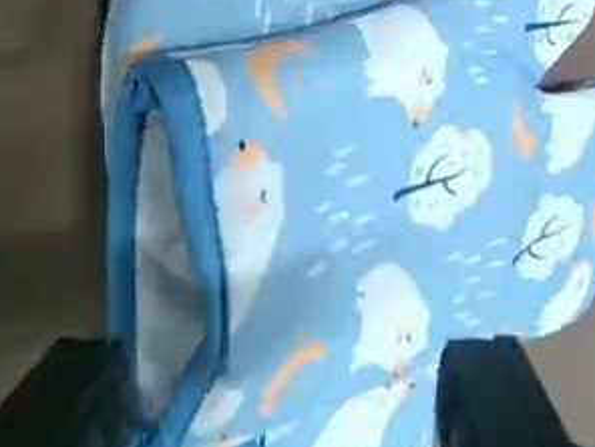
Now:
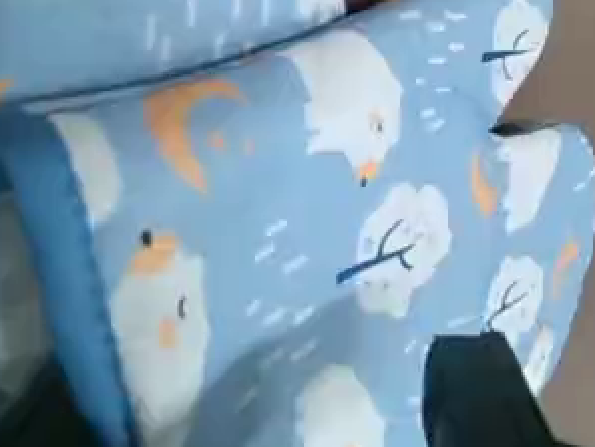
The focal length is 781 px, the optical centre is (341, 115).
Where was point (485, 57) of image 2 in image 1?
[528, 27]
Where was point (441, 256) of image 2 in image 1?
[483, 187]
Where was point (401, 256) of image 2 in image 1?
[445, 183]
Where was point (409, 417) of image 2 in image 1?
[449, 315]
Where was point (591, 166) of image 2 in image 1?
out of view
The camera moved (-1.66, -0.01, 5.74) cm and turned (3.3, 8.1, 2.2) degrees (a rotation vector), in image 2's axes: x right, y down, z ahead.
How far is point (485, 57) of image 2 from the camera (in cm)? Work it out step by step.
Same point in image 1: (528, 27)
Lens distortion: small
Corrected for the turn = (528, 27) rotated by (-3.3, -8.1, -2.2) degrees = (411, 69)
Parallax in x = 411 − 485 = -74 px
Pixels from centre = 411 − 341 = 70 px
Depth = (focal length × move right − pixels from centre × move ahead) / parallax = (781 × (-1.66) − 70 × 5.74) / (-74) = (-1296.46 − 401.8) / (-74) = -1698.26 / (-74) = 22.9 cm
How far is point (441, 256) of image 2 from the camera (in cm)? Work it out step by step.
Same point in image 1: (483, 187)
Lens distortion: small
Corrected for the turn = (483, 187) rotated by (-3.3, -8.1, -2.2) degrees = (375, 228)
Parallax in x = 375 − 441 = -66 px
Pixels from centre = 375 − 341 = 34 px
Depth = (focal length × move right − pixels from centre × move ahead) / parallax = (781 × (-1.66) − 34 × 5.74) / (-66) = (-1296.46 − 195.16) / (-66) = -1491.62 / (-66) = 22.6 cm
